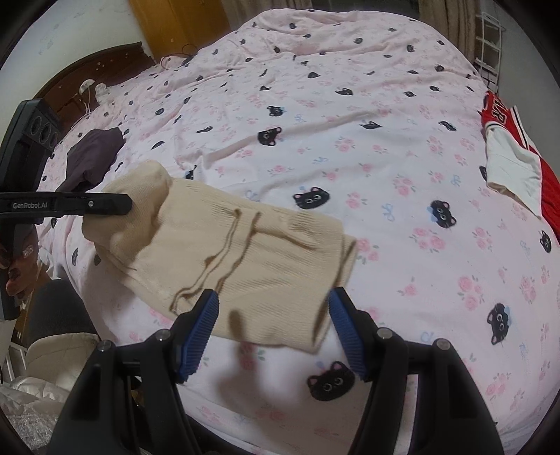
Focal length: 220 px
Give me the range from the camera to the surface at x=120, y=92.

It's roughly 81.1cm from the lens.

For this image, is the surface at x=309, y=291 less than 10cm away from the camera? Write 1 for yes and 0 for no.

0

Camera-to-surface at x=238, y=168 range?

Depth: 24.1cm.

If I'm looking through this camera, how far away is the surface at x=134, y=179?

Close to 17.0cm.

